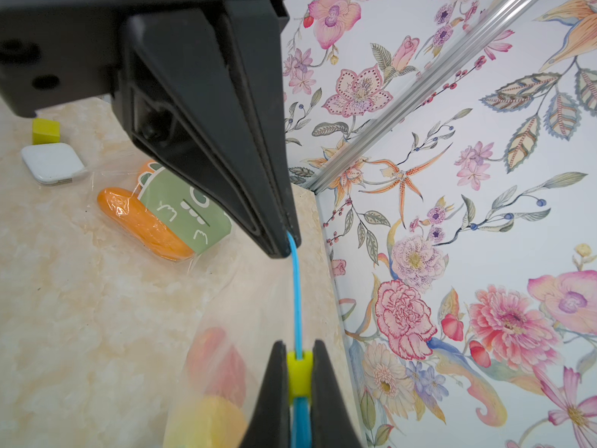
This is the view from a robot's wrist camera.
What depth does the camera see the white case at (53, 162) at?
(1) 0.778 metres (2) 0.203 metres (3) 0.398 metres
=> (3) 0.398 metres
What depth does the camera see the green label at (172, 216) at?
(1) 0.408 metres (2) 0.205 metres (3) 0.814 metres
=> (1) 0.408 metres
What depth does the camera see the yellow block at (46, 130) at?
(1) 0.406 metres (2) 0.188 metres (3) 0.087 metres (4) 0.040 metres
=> (1) 0.406 metres
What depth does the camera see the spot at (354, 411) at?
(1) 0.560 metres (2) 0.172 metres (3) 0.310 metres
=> (1) 0.560 metres
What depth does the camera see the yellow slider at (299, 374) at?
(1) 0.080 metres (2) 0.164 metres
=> (1) 0.080 metres
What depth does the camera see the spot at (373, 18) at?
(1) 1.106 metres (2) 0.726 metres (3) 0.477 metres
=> (3) 0.477 metres
